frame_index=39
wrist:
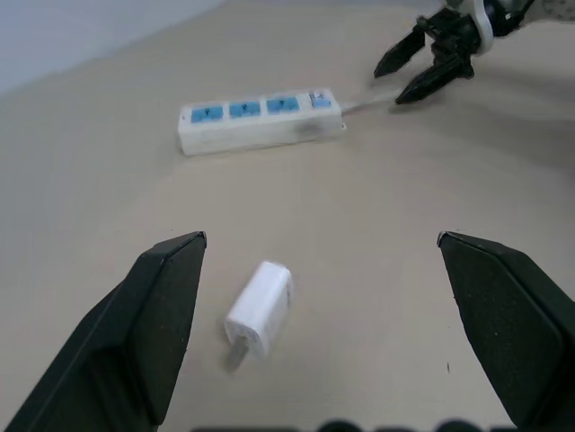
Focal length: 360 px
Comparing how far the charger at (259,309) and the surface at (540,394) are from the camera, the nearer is the surface at (540,394).
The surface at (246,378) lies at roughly 20.5 cm from the camera.
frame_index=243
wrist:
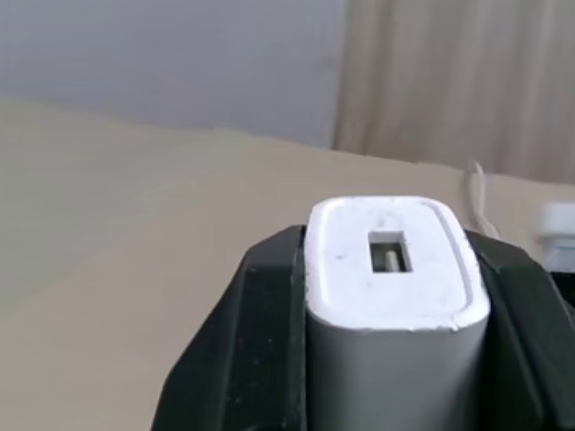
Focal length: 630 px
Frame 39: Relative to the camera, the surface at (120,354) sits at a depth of 5.8 cm.
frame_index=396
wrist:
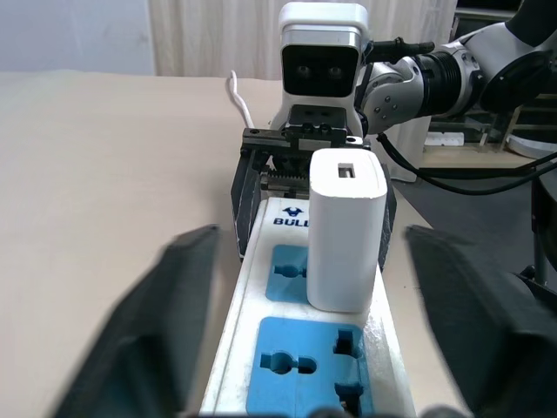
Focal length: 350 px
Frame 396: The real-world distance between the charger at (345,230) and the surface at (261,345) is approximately 4.4 cm.
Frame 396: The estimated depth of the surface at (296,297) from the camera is 12.5 cm.
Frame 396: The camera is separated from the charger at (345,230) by 10.4 cm.
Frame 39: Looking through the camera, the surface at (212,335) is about 22.5 cm away.
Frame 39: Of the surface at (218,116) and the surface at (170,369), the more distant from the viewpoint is the surface at (218,116).
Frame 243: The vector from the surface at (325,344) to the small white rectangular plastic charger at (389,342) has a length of 0.7 cm.
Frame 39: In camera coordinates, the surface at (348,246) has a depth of 27.1 cm.
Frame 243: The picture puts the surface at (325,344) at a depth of 7.2 cm.
